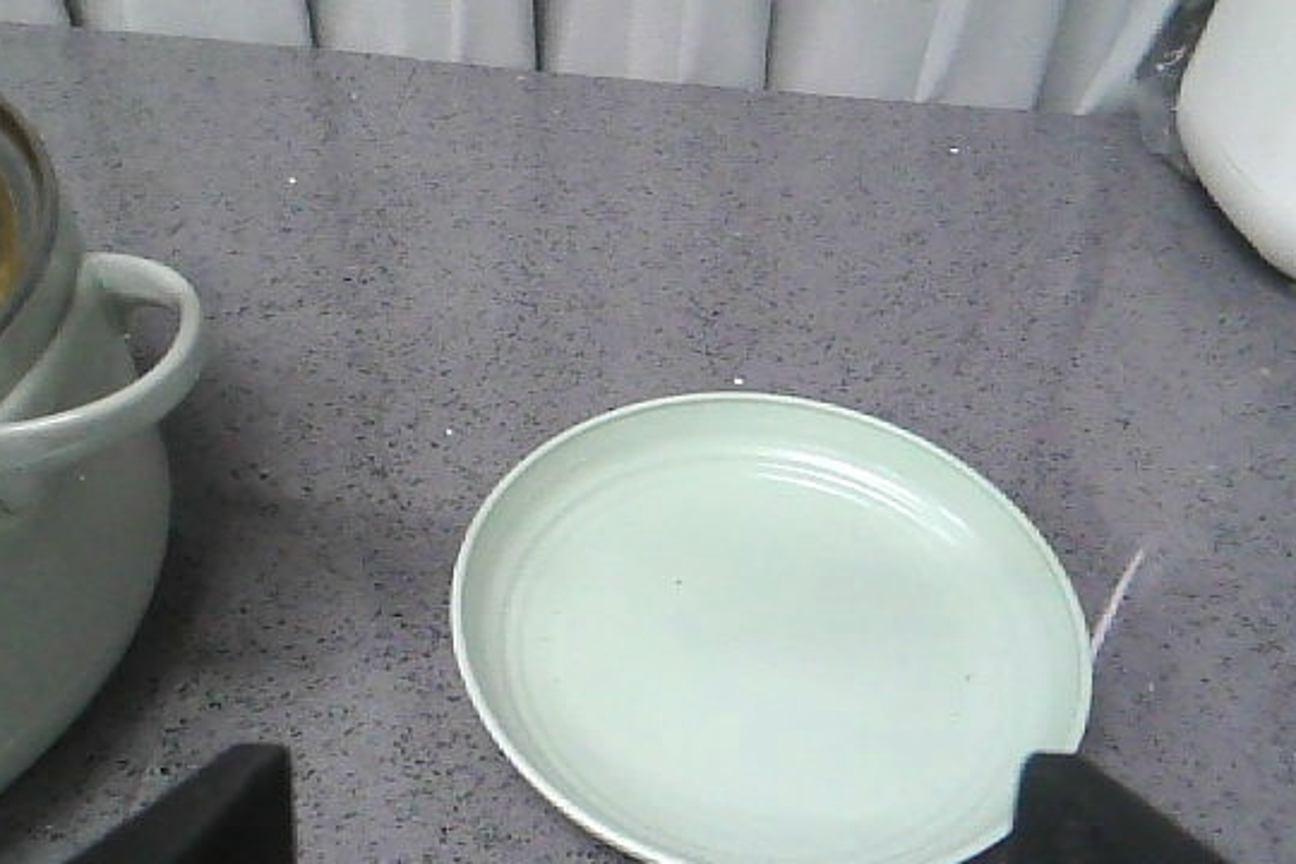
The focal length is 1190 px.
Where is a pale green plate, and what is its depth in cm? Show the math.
Location: (766, 637)
Endpoints: (463, 542), (1073, 746)
Size in pixels = √((1073 − 463)² + (746 − 542)²) = 643 px
Actual size ≈ 19.5 cm
Depth = focal length × actual size / size in pixels = 1190 × 19.5 / 643 = 36.1 cm
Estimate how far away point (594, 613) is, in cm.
39.5
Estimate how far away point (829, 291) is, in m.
0.548
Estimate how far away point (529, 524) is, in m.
0.405
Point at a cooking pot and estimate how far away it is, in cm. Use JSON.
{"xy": [30, 457], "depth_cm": 27.2}
